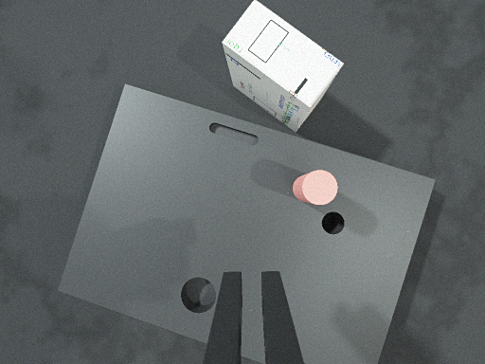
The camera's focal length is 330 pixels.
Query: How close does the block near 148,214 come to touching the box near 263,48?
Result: 0.6 cm
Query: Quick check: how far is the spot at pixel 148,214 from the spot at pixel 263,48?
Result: 9.9 cm
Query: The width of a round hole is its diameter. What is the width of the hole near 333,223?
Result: 1.1 cm
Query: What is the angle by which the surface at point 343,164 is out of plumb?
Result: 90°
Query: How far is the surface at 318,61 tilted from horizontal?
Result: 0°
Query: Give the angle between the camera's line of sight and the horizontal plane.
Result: 86°
